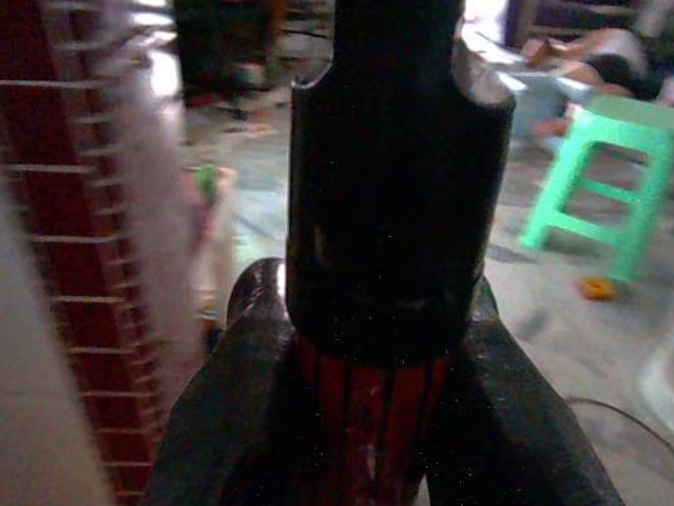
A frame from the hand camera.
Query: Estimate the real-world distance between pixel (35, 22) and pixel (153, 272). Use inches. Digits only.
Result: 7
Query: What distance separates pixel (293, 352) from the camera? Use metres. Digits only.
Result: 0.07
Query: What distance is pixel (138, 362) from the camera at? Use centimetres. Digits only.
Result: 39
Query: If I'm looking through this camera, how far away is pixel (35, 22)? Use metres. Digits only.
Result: 0.24
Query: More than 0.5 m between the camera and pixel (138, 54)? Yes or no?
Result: No.
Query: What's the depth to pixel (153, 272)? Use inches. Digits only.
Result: 15
